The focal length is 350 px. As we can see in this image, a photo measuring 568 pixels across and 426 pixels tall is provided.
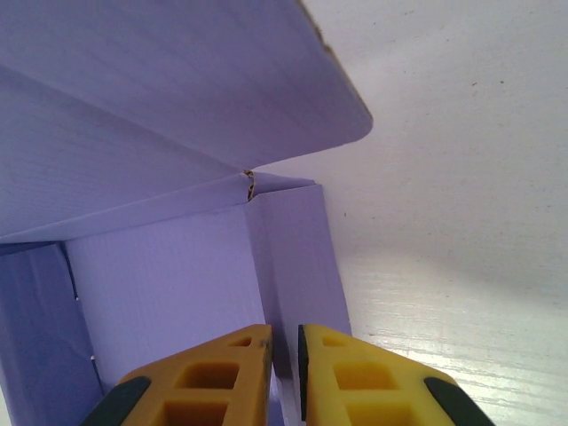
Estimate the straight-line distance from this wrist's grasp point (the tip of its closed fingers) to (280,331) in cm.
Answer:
0.7

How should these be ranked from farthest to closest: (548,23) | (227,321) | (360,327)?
1. (227,321)
2. (360,327)
3. (548,23)

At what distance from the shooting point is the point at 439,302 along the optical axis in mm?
114

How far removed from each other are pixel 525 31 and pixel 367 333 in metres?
0.105

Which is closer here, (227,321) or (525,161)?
(525,161)

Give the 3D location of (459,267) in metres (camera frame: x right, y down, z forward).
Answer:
(0.055, 0.018, 0.110)

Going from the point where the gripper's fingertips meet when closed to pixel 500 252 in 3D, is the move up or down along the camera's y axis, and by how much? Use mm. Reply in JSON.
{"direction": "up", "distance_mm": 23}

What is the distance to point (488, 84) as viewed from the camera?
0.328 ft

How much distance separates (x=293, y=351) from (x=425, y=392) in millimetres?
46

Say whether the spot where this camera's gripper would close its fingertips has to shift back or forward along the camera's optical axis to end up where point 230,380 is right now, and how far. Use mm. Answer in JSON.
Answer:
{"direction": "back", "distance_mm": 23}

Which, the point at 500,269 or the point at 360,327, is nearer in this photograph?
the point at 500,269

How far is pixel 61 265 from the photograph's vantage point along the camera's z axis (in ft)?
0.609

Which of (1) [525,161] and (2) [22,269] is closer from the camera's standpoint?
(1) [525,161]

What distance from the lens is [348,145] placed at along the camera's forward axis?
0.119 meters

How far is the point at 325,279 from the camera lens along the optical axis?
0.119 meters

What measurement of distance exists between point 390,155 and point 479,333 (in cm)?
6.4

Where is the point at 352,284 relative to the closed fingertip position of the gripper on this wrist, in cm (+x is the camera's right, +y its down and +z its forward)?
(2.3, -1.0, 3.1)

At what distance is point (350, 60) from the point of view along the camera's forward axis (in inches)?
4.53

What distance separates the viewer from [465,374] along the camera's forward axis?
0.372 ft

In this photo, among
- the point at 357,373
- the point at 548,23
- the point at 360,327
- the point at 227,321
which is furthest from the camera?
the point at 227,321

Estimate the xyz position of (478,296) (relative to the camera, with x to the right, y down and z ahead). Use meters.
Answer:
(0.061, 0.027, 0.109)

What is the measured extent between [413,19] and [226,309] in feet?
0.418

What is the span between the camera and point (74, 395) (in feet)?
0.586

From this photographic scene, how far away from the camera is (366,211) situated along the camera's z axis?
12.0 cm

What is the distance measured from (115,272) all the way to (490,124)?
17.3cm

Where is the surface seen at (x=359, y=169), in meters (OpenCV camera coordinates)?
(0.025, -0.015, 0.119)

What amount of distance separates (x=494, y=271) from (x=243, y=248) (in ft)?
0.290
